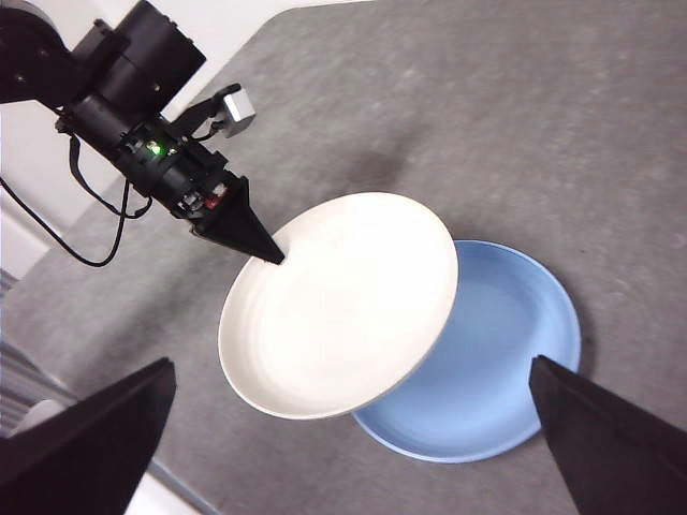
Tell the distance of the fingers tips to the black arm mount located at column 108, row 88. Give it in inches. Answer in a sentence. The distance from the fingertips to the black arm mount located at column 108, row 88 is 12.9 inches.
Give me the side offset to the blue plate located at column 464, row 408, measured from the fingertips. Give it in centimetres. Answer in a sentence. The off-center distance of the blue plate located at column 464, row 408 from the gripper centerline is 8.7 centimetres to the right.
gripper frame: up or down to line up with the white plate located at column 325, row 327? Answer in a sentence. In the gripper frame, pointing straight at the white plate located at column 325, row 327 requires the gripper to move down.
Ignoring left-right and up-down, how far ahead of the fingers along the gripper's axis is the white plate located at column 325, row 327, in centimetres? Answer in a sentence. The remaining forward travel before the fingers are even with the white plate located at column 325, row 327 is 23.4 centimetres.
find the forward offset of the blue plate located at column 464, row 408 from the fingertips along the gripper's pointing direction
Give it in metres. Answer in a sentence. The along-axis distance from the fingertips to the blue plate located at column 464, row 408 works out to 0.207 metres.
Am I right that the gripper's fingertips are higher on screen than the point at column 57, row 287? No.
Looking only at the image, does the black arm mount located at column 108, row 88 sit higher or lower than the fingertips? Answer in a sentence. The black arm mount located at column 108, row 88 is higher in the image.
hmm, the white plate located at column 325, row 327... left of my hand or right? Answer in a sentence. To bring the tool in line with the white plate located at column 325, row 327, nudge it left.
